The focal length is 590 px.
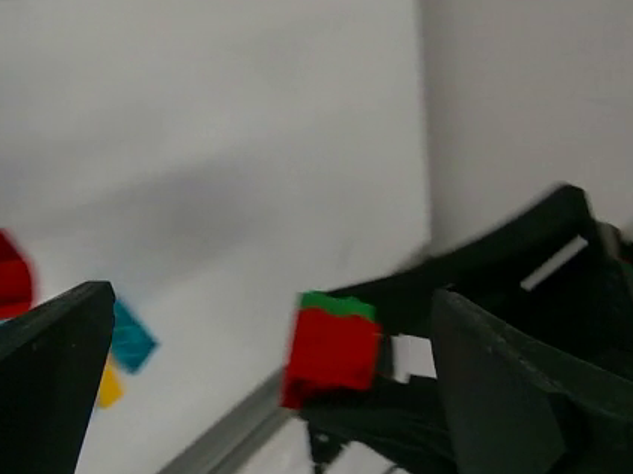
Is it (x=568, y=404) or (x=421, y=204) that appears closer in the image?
(x=568, y=404)

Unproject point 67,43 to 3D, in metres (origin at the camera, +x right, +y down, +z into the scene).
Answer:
(-0.165, -0.128, 0.379)

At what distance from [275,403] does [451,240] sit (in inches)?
17.05

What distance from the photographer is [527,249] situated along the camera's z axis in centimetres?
23.0

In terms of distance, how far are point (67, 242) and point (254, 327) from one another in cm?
22.7

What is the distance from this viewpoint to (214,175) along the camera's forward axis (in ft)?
1.658

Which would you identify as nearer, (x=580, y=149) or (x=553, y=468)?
(x=553, y=468)

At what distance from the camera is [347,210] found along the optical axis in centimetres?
68.9

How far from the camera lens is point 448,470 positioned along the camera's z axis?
0.789ft

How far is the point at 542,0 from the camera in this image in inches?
28.42

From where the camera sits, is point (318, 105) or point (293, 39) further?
point (318, 105)

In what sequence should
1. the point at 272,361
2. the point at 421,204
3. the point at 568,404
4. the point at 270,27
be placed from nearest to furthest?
the point at 568,404
the point at 270,27
the point at 272,361
the point at 421,204

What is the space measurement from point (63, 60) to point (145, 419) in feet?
0.943

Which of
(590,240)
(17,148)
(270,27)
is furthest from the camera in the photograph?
(270,27)

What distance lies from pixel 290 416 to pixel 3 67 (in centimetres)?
45.2

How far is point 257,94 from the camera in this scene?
537 millimetres

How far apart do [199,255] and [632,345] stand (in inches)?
14.63

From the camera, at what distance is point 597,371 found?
0.090m

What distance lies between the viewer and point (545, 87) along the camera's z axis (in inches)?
29.91

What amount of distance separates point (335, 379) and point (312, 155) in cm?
41.5

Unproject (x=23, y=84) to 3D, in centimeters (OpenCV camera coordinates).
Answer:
(-18.5, -9.6, 35.9)

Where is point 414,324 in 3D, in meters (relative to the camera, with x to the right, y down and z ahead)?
(0.044, 0.039, 0.266)

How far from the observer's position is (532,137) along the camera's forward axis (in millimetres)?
795
